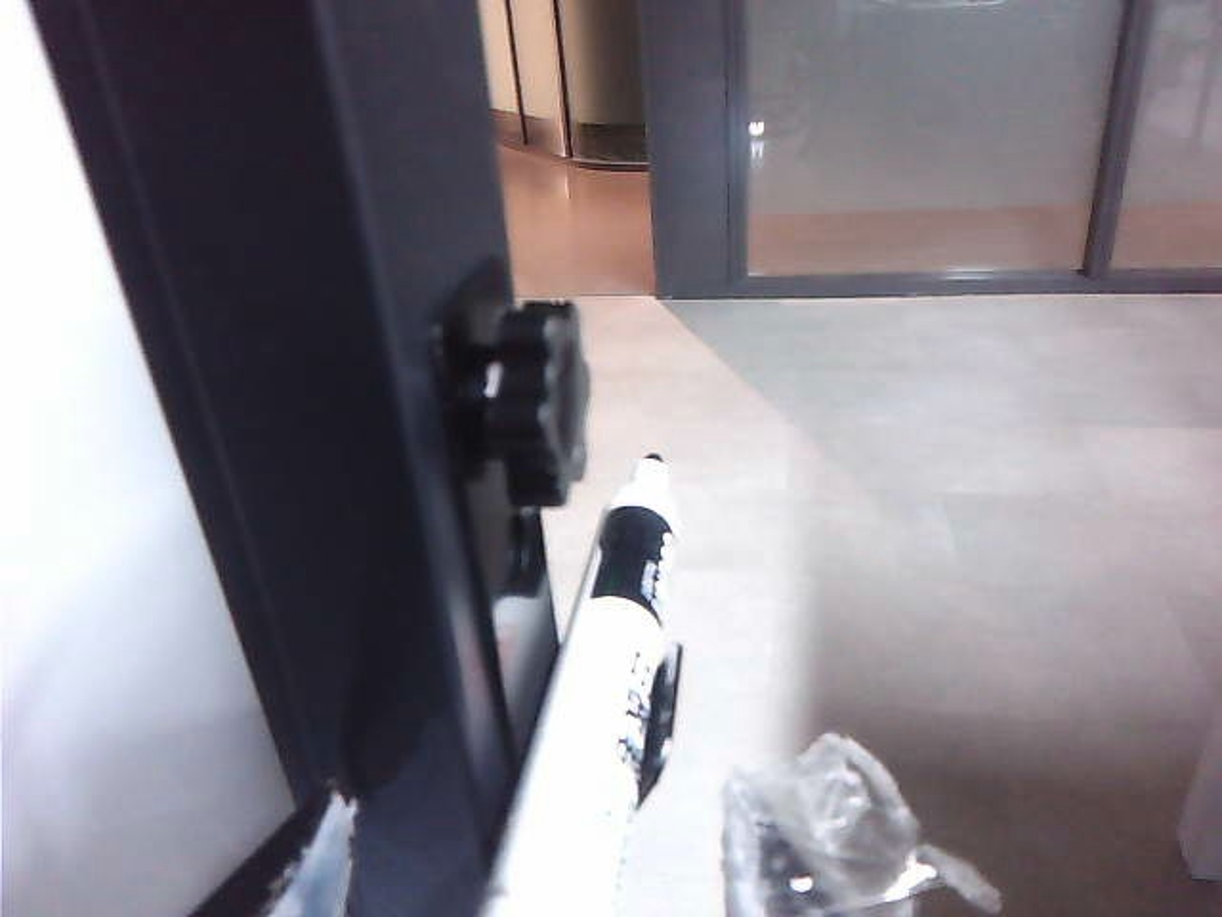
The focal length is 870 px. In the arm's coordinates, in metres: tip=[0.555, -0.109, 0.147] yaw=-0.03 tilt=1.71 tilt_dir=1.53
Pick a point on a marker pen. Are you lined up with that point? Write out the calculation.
Marker pen: at (615, 660)
Going straight down, the gripper lands at: (544, 822)
Error right in the picture: about 0.007 m
Error up in the picture: about 0.025 m
Picture right, in the arm's axes = (cos(yaw), sin(yaw)) = (cos(-0.03), sin(-0.03)) = (1.000, -0.030)
Picture up, in the arm's axes = (-sin(yaw), cos(yaw)) = (0.030, 1.000)
Move = error right * picture right + error up * picture up = 0.007 * (1.000, -0.030) + 0.025 * (0.030, 1.000) = (0.008, 0.025) m
Target = tip + move = (0.555, -0.109) + (0.008, 0.025) = (0.563, -0.084) m
Length of the move = sqrt(0.008^2 + 0.025^2) = 0.026 m
Lined up (within 0.02 m)? 0.026 >= 0.02, so no
